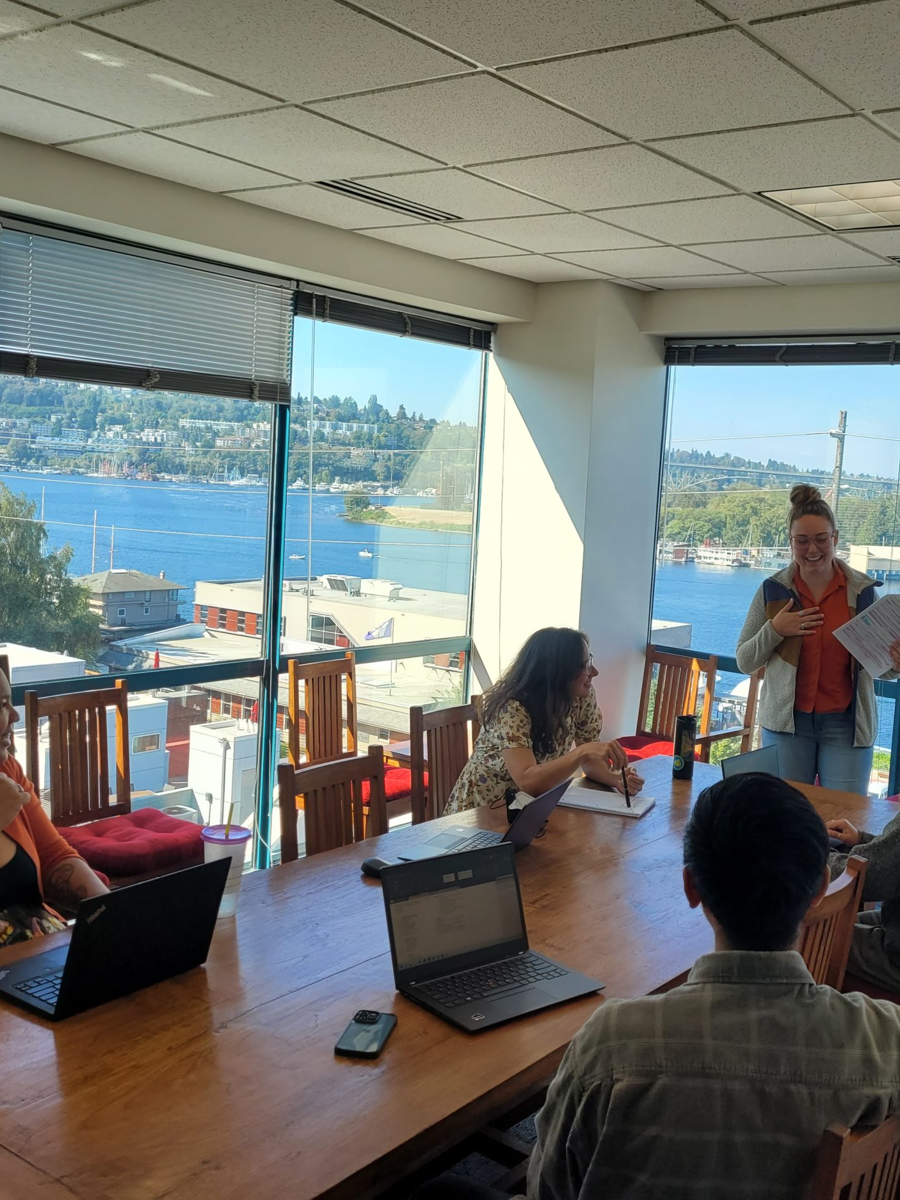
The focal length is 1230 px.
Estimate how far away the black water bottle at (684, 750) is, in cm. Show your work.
Edges: (686, 714), (681, 780)
Real size ~ 21.5 cm
Size in the image = sqrt((686 - 681)**2 + (780 - 714)**2) = 66 px
Depth = focal length * real size / size in the image = 1230 * 21.5 / 66 = 400.7 cm
